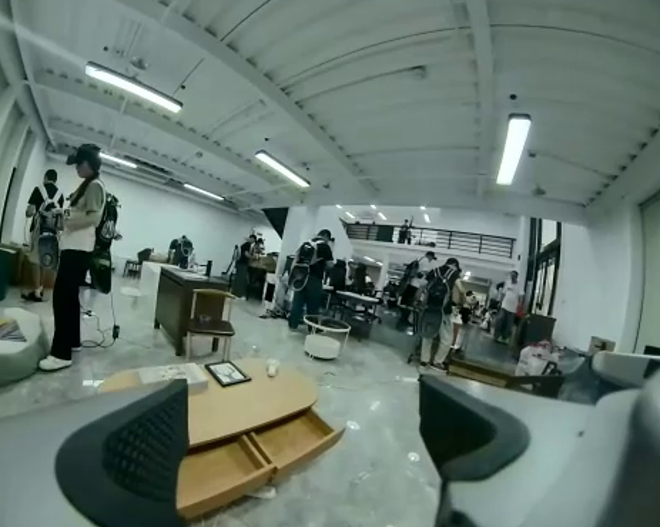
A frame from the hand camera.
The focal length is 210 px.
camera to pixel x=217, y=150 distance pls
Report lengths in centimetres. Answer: 327.0 cm
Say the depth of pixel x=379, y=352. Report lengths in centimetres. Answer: 334.9 cm
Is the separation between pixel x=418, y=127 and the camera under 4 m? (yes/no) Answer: Yes
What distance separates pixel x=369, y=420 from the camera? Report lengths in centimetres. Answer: 145.8 cm
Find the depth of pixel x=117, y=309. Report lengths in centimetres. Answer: 212.1 cm
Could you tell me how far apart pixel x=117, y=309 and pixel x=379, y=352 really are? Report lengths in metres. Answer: 4.021 m
